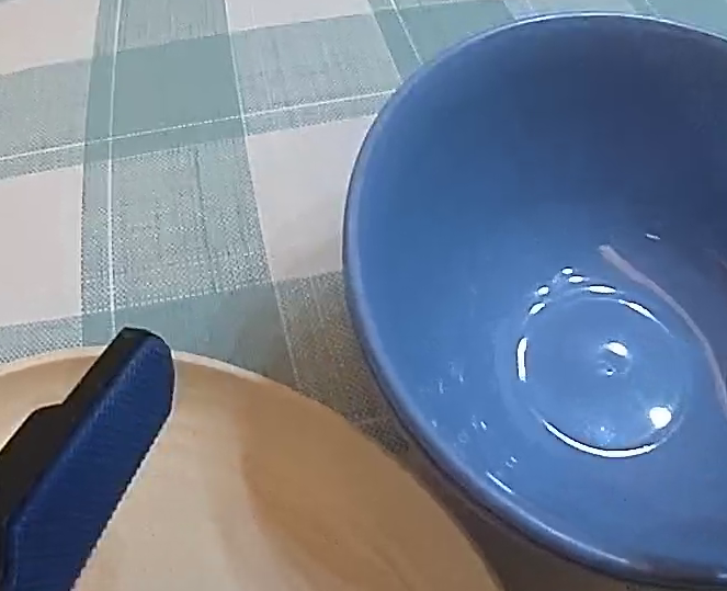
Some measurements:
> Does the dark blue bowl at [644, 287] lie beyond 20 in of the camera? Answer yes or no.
no
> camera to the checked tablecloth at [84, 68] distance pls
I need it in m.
0.36 m
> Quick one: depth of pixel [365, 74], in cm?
36 cm
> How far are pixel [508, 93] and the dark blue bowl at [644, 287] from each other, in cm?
10 cm
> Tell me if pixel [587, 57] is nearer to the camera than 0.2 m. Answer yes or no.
no
